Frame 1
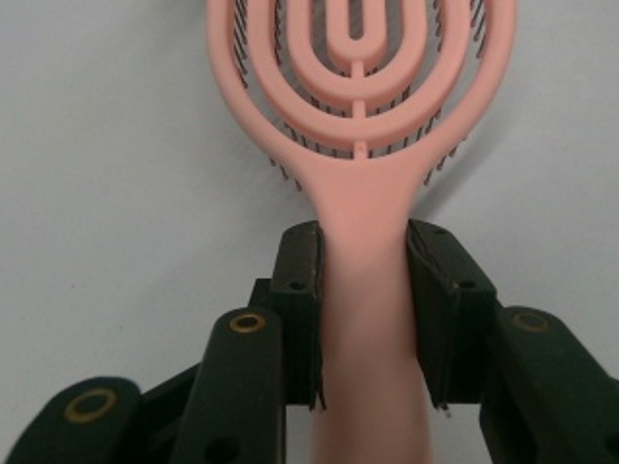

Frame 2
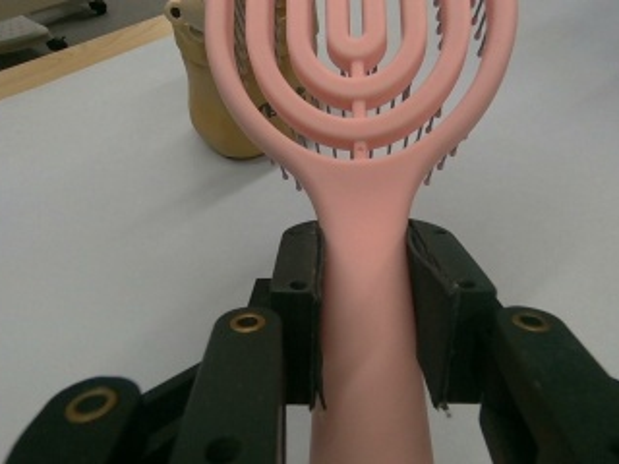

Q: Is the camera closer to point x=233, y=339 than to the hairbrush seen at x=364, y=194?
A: yes
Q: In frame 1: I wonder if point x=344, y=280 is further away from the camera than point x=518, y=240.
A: no
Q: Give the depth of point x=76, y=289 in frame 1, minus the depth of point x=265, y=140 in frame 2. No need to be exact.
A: 4 centimeters
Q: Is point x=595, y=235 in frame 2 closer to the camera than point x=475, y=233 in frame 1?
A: no
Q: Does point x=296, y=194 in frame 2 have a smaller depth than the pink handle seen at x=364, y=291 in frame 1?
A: no
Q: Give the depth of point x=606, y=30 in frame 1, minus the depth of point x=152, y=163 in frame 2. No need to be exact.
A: -13 centimeters
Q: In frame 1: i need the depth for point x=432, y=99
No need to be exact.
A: 8 centimeters
